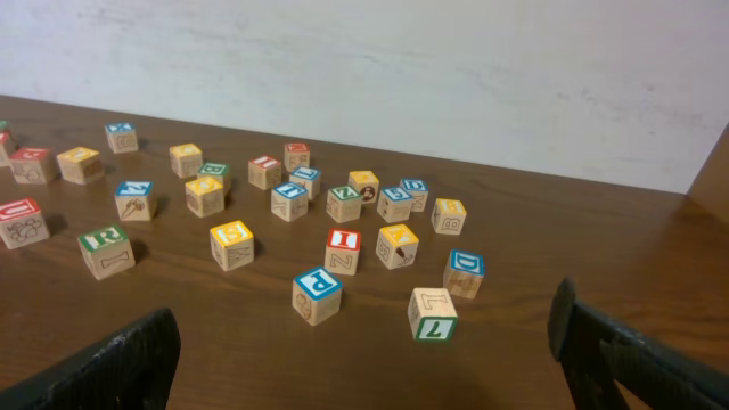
The real width of the block at [317, 286] is roughly 1.6 in.
